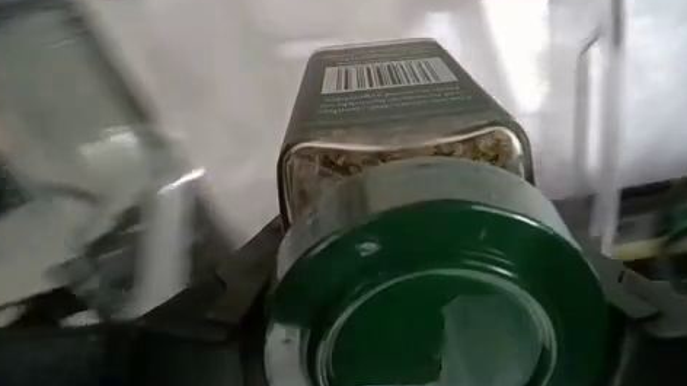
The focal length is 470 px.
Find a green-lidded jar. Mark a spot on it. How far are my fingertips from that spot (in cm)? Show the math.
Where the fingertips would meet: pixel (407, 231), depth ≈ 10.9 cm
Green-lidded jar: pixel (437, 308), depth ≈ 6.5 cm
Forward = object depth - fingertip depth = 6.5 - 10.9 = -4.4 cm
Right of the fingertips ≈ 0.0 cm
Down from the fingertips ≈ 0.3 cm
Straight-line distance = √(forward² + right² + down²) = √((-4.4)² + 0.0² + 0.3²) = 4.4 cm
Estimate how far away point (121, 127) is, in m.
0.336
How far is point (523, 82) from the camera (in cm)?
25.1
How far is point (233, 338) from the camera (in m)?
0.057
